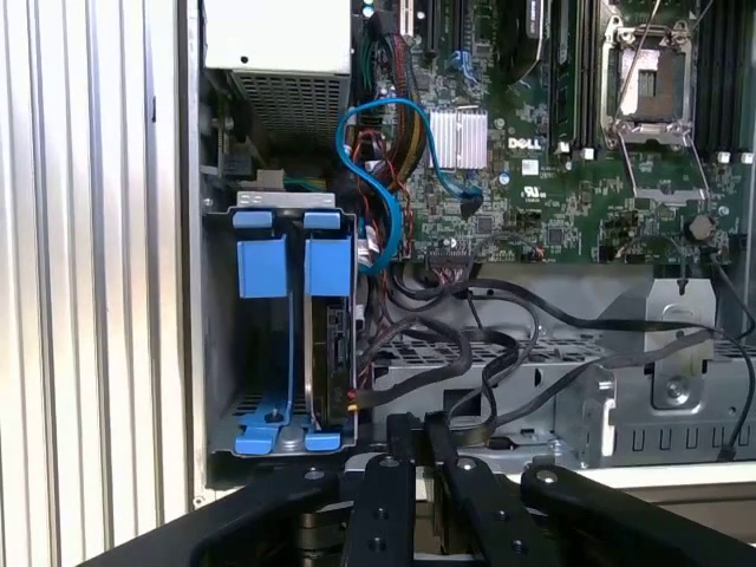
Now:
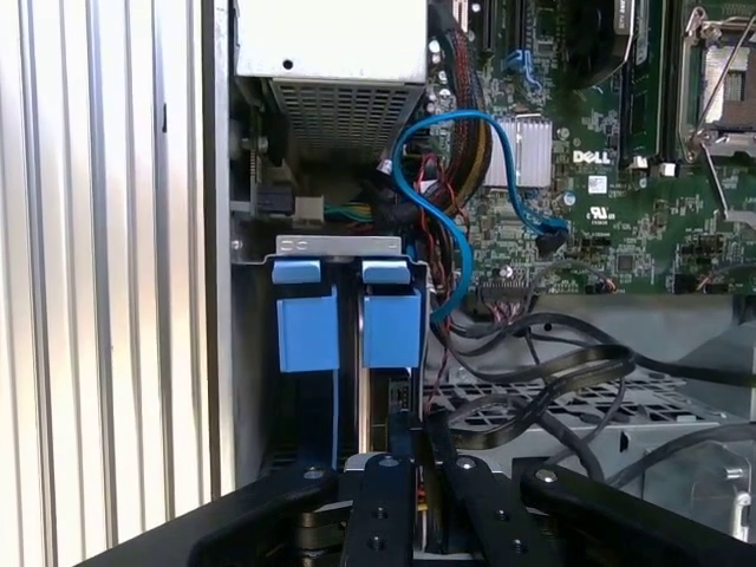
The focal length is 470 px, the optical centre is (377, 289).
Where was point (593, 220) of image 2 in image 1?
[527, 198]
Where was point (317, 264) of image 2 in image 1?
[269, 214]
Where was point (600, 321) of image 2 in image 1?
[536, 288]
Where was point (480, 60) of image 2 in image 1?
[426, 60]
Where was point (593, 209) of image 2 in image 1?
[527, 189]
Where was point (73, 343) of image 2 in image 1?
[74, 304]
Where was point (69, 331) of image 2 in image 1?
[70, 294]
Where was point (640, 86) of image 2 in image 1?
[562, 83]
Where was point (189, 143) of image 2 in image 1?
[175, 131]
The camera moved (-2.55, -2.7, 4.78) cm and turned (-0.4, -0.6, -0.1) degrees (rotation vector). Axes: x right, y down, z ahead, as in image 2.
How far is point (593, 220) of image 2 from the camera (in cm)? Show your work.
Same point in image 1: (527, 198)
Lens distortion: small
With the camera's turn undone = (527, 198) rotated by (0.4, 0.6, 0.1) degrees = (533, 195)
Shift in x = 533 - 593 = -60 px
Pixels from centre = 533 - 377 = 156 px
Depth = (focal length * move right - pixels from centre * move ahead) / shift = (470 * (-2.55) - 156 * 4.78) / (-60) = (-1198.5 - 745.68) / (-60) = -1944.18 / (-60) = 32.4 cm
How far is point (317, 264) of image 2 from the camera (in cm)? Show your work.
Same point in image 1: (269, 214)
Lens distortion: small
With the camera's turn undone = (269, 214) rotated by (0.4, 0.6, 0.1) degrees = (274, 211)
Shift in y = 211 - 264 = -53 px
Pixels from centre = 211 - 289 = -78 px
Depth = (focal length * move down - pixels from centre * move ahead) / shift = (470 * (-2.7) - (-78) * 4.78) / (-53) = (-1269 - (-372.84)) / (-53) = -896.16 / (-53) = 16.9 cm
